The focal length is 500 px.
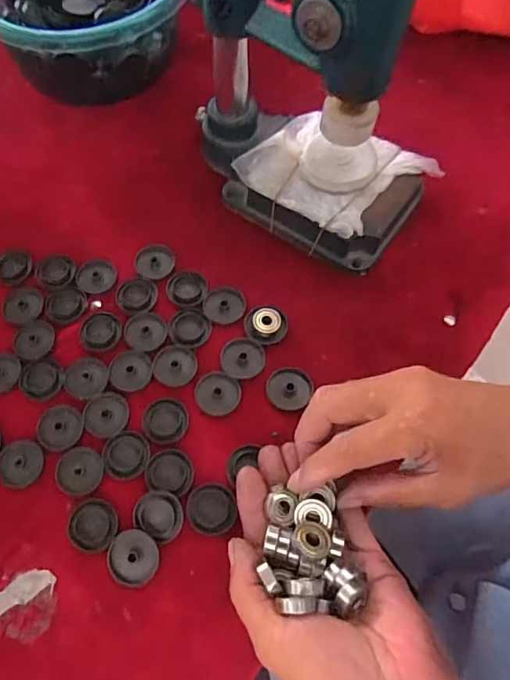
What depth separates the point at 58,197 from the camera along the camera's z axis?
0.45m

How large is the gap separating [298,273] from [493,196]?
0.18 metres

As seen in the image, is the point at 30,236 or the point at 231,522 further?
the point at 30,236

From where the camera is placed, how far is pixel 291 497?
12.09 inches

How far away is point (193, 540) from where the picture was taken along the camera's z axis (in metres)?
0.32

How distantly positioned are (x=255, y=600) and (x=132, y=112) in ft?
1.46

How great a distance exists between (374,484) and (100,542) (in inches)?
7.03

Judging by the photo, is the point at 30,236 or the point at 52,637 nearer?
the point at 52,637

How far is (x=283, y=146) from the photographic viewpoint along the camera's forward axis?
42.5 centimetres

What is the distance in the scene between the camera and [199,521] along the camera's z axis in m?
0.32

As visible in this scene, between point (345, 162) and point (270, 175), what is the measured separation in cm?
6.0

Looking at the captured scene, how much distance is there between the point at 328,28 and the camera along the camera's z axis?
300 mm

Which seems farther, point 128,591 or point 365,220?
point 365,220

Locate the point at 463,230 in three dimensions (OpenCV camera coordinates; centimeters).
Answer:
(17.4, -9.2, 44.4)

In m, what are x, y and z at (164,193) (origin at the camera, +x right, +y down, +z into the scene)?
(-0.082, -0.132, 0.448)

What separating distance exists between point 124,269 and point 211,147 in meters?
0.14

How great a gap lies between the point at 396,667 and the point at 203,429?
180 mm

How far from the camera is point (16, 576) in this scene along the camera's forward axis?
309 mm

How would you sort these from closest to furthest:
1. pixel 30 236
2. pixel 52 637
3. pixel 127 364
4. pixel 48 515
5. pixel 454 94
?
1. pixel 52 637
2. pixel 48 515
3. pixel 127 364
4. pixel 30 236
5. pixel 454 94

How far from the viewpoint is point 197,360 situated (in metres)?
0.38

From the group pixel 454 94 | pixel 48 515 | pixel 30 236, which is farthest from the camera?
pixel 454 94

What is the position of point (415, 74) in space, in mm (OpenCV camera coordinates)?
(153, -257, 509)

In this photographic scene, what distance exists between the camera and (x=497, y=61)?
53.3 centimetres
